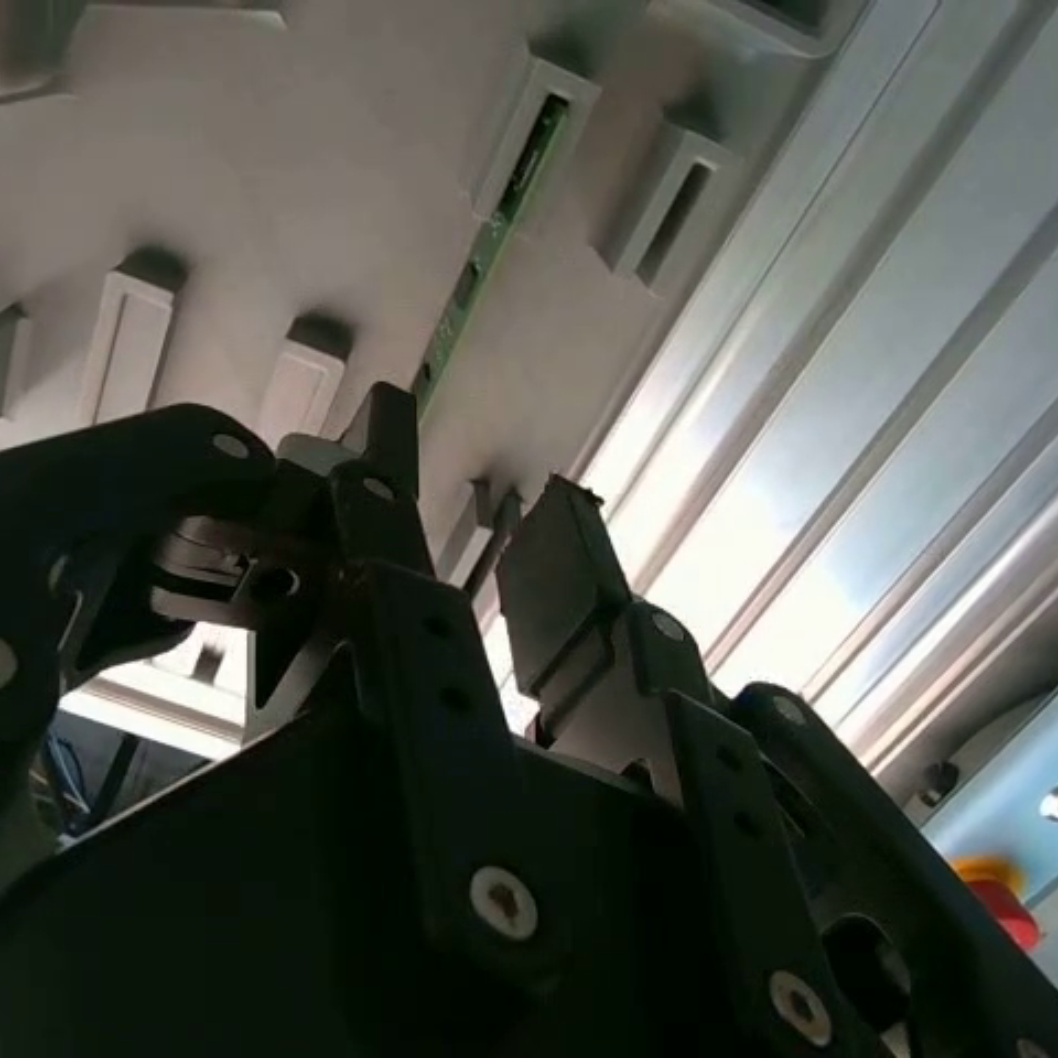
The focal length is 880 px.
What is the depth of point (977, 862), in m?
0.288
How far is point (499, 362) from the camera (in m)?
0.242
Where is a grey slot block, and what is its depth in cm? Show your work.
Pixel: (653, 241)
Edge pixels: (640, 276), (704, 135)
Apparent span = sqrt((704 - 640)^2 + (276 - 135)^2) = 155 px
Real span: about 3.4 cm
Depth = focal length * real span / apparent span = 880 * 3.4 / 155 = 19.3 cm
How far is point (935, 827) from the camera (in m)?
0.289
